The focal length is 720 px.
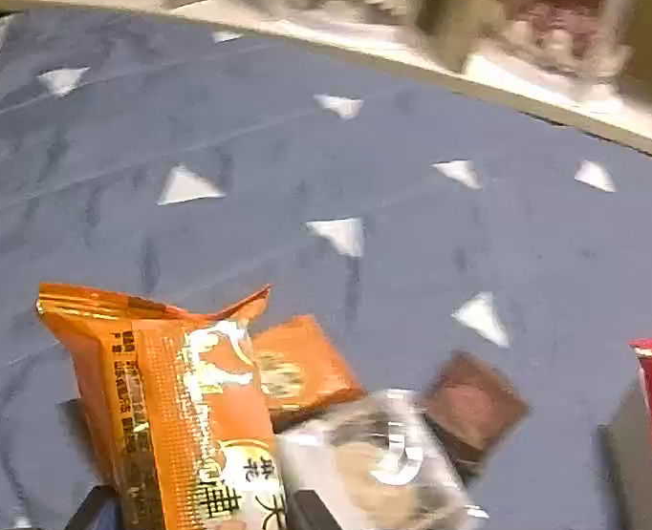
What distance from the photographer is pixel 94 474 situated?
283 mm

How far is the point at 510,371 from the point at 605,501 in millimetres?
98

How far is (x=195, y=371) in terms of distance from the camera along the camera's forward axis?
0.144m

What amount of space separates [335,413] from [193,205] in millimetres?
174

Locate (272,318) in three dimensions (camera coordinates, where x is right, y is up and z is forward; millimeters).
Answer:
(-29, -29, 387)

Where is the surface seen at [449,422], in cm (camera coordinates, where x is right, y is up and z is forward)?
(6.6, -8.0, 36.3)

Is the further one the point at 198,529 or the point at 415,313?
the point at 415,313

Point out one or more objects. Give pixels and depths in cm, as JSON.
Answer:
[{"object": "blue bedspread", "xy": [111, 176], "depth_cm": 43.2}, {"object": "brown square packet", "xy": [476, 406], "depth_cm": 37.8}, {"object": "long orange snack packet", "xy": [184, 455], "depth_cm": 13.5}]

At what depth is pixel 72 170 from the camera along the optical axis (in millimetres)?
427

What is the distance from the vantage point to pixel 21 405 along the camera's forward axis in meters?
0.293

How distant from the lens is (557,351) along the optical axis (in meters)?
0.447

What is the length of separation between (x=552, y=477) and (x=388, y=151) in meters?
0.278

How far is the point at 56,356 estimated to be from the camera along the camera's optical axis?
1.045 ft

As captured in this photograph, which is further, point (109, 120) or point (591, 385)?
point (109, 120)

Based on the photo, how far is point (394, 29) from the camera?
0.706 meters

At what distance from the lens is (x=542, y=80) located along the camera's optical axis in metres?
0.721

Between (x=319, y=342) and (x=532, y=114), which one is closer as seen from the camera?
(x=319, y=342)

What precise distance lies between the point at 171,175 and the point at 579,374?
11.50 inches
